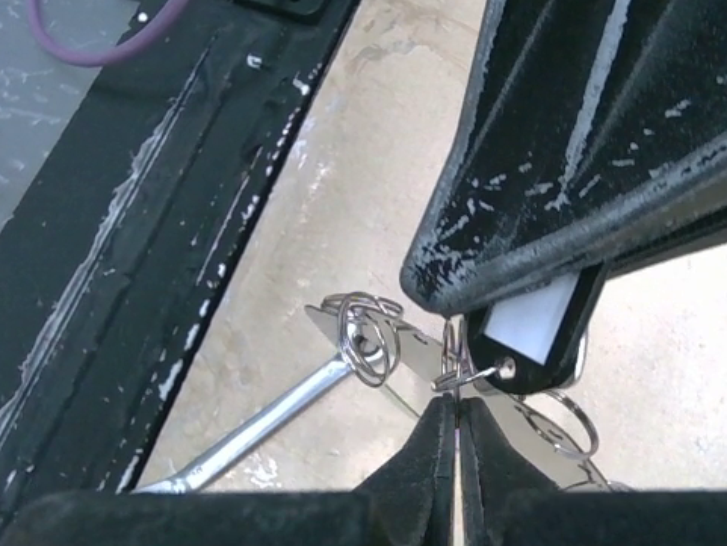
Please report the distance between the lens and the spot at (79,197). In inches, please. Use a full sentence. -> The spot at (79,197) sits 13.9 inches from the camera.
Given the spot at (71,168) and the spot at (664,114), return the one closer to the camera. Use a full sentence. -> Of the spot at (71,168) and the spot at (664,114), the one in front from the camera's view is the spot at (664,114).
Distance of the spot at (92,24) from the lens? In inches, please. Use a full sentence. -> As far as I can tell, the spot at (92,24) is 15.4 inches from the camera.
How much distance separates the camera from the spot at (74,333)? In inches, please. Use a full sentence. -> As far as I can tell, the spot at (74,333) is 13.0 inches from the camera.
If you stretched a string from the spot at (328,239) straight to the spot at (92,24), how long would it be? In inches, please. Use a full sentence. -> As the crow flies, the spot at (328,239) to the spot at (92,24) is 7.3 inches.
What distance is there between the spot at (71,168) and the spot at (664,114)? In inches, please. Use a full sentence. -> The spot at (71,168) and the spot at (664,114) sit about 13.1 inches from each other.
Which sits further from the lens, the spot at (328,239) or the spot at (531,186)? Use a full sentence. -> Between the spot at (531,186) and the spot at (328,239), the greater distance from the camera belongs to the spot at (328,239).
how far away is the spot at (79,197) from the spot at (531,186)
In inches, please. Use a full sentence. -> The actual distance between the spot at (531,186) and the spot at (79,197) is close to 12.0 inches.
